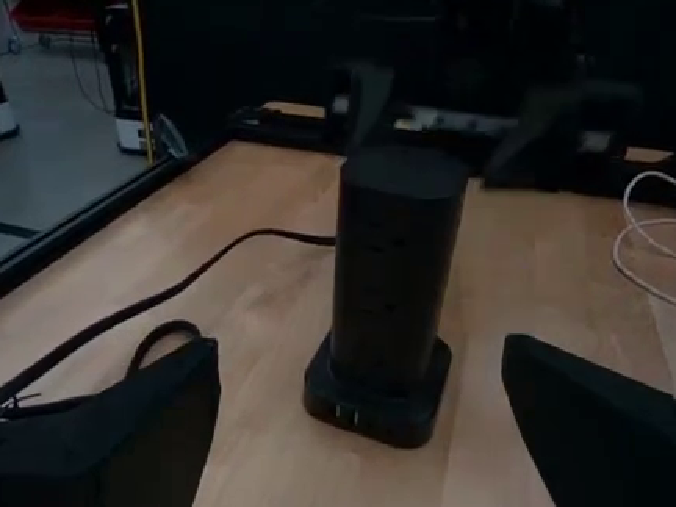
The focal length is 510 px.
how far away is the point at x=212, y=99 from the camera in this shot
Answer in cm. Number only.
137.3
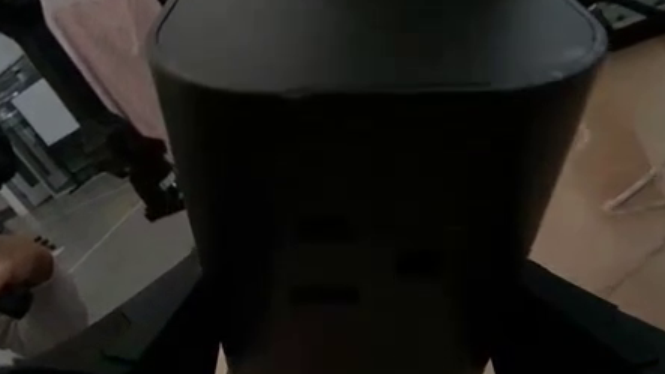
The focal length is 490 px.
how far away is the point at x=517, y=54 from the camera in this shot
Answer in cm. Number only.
5.6
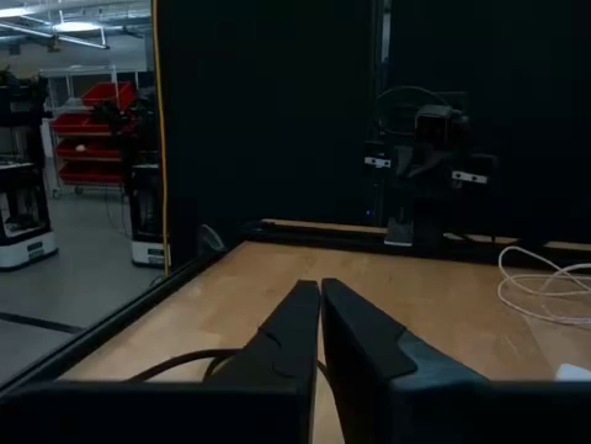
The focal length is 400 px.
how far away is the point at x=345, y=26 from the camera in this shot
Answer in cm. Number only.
123.2
